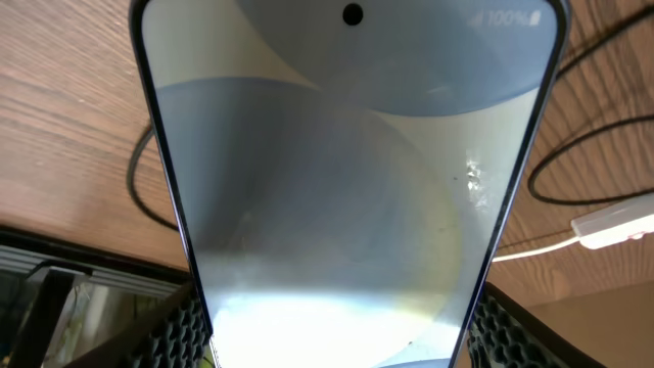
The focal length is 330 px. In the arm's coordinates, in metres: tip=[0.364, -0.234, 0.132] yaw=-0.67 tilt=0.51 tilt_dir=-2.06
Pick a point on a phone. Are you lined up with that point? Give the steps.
Phone: pixel (345, 110)
Where the gripper would land: (324, 302)
Gap right in the image ≈ 0.005 m
Gap up in the image ≈ 0.055 m
Image right, in the arm's axes = (cos(yaw), sin(yaw)) = (cos(-0.67), sin(-0.67)) = (0.784, -0.621)
Image up, in the arm's axes = (-sin(yaw), cos(yaw)) = (0.621, 0.784)
Move = gap right * image right + gap up * image up = 0.005 * (0.784, -0.621) + 0.055 * (0.621, 0.784) = (0.038, 0.040) m
Goal = tip + move = (0.364, -0.234) + (0.038, 0.040) = (0.402, -0.194) m
Length of the move = sqrt(0.038^2 + 0.040^2) = 0.055 m
Lined up (within 0.02 m)? 0.055 >= 0.02, so no
